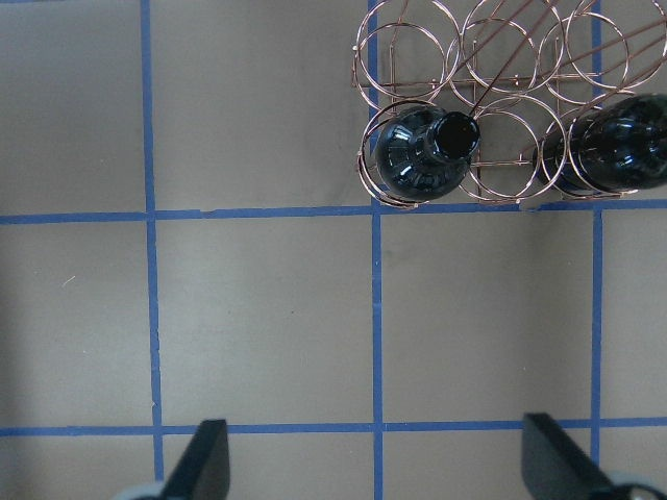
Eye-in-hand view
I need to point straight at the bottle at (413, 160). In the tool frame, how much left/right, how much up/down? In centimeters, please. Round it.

right: 4 and up: 10

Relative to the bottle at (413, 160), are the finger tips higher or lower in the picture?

lower

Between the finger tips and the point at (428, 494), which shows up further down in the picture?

the point at (428, 494)

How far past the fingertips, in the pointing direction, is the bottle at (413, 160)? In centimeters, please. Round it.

18

